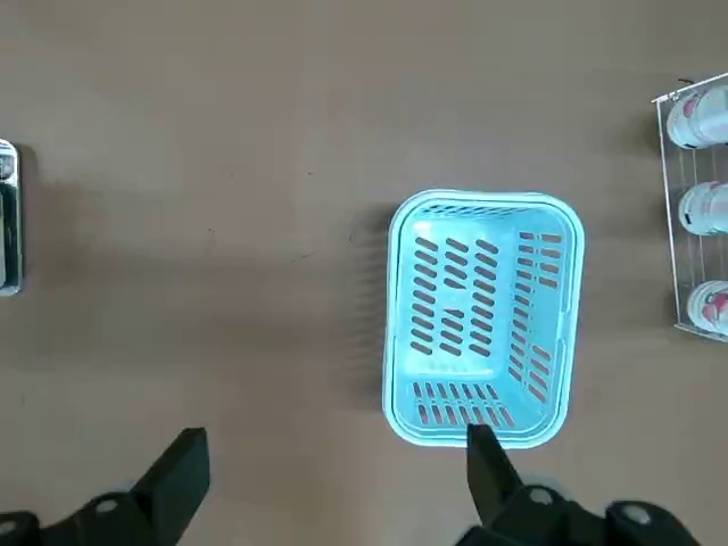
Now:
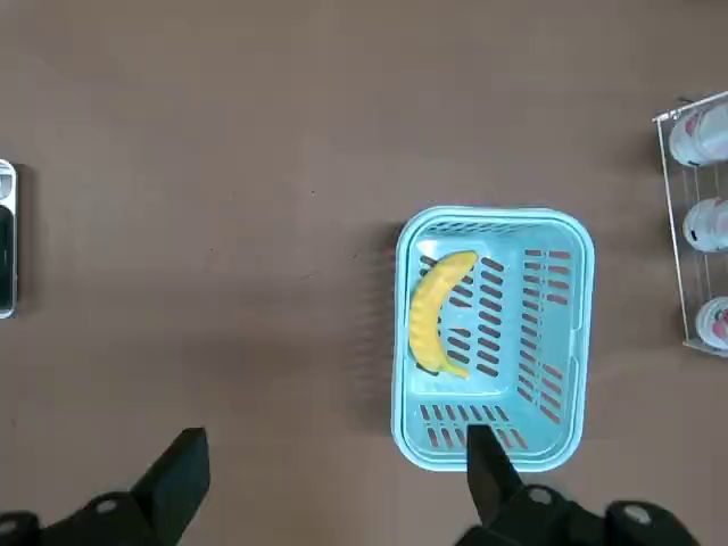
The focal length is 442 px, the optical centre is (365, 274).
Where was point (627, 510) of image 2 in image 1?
on the gripper
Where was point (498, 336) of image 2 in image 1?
[491, 317]
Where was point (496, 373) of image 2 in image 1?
[488, 353]
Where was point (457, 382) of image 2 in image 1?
[450, 361]
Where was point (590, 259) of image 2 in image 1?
[580, 243]
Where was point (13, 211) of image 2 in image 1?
[15, 189]
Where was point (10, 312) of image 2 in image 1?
[17, 289]
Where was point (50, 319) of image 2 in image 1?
[54, 296]
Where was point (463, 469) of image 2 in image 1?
[453, 446]
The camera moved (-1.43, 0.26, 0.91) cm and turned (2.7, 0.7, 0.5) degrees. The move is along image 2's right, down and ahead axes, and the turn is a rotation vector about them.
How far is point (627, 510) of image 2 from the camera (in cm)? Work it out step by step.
In image 1: it moves with the camera, so can't triangulate
Depth by eye ~ 9.1 cm
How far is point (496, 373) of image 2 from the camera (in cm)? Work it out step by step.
In image 1: (488, 353)
Lens distortion: small
Corrected for the turn = (488, 353) rotated by (-2.7, -0.7, -0.5) degrees = (484, 373)
Shift in x = 484 - 496 = -12 px
Pixels from centre = 484 - 365 = 119 px
Depth = (focal length * move right - pixels from centre * move ahead) / shift = (442 * (-1.43) - 119 * 0.91) / (-12) = (-632.06 - 108.29) / (-12) = -740.35 / (-12) = 61.7 cm
